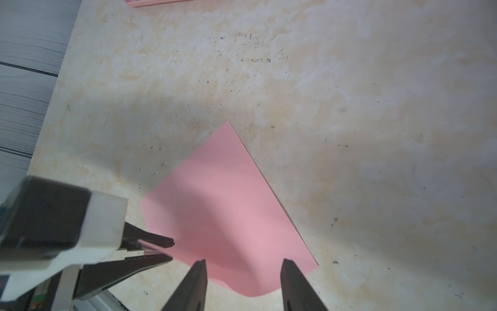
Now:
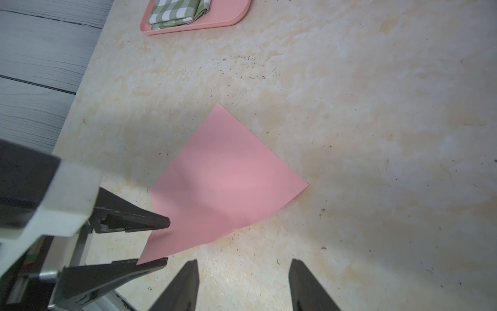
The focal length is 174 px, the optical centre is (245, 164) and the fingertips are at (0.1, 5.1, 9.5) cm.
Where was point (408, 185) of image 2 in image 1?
[438, 196]
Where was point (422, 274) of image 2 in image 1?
[449, 297]
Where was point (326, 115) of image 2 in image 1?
[342, 109]
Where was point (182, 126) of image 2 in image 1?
[176, 117]
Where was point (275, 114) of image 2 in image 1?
[281, 105]
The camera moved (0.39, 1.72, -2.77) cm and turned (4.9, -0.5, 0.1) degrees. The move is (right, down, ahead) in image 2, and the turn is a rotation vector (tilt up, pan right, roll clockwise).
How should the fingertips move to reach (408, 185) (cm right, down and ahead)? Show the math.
In image 1: (438, 196)
Lens distortion: small
With the camera's turn undone = (438, 196) rotated by (-4.9, 0.5, -0.1) degrees = (445, 212)
Shift in x = 445 − 408 = 37 px
Pixels from centre = 445 − 245 = 200 px
Depth = (focal length × move right − pixels from centre × move ahead) ÷ shift = (174 × 0.39 − 200 × (-2.77)) ÷ 37 = (67.86 − (-554)) ÷ 37 = 621.86 ÷ 37 = 16.8 cm
Right of the camera ≈ 15.8 cm
Down from the camera ≈ 1.8 cm
Offset = (right, down, depth) − fingertips = (15.8, 1.8, 16.8) − (0.1, 5.1, 9.5) = (15.7, -3.3, 7.3) cm
Would the fingertips close on that exact spot? no
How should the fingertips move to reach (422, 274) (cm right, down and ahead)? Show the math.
In image 1: (449, 297)
Lens distortion: small
With the camera's turn undone = (449, 297) rotated by (-4.9, 0.5, -0.1) degrees = (468, 324)
Shift in y = 324 − 274 = 50 px
Pixels from centre = 324 − 164 = 160 px
Depth = (focal length × move down − pixels from centre × move ahead) ÷ shift = (174 × 1.72 − 160 × (-2.77)) ÷ 50 = (299.28 − (-443.2)) ÷ 50 = 742.48 ÷ 50 = 14.8 cm
Right of the camera ≈ 15.1 cm
Down from the camera ≈ 8.7 cm
Offset = (right, down, depth) − fingertips = (15.1, 8.7, 14.8) − (0.1, 5.1, 9.5) = (15.0, 3.6, 5.3) cm
Would the fingertips close on that exact spot? no
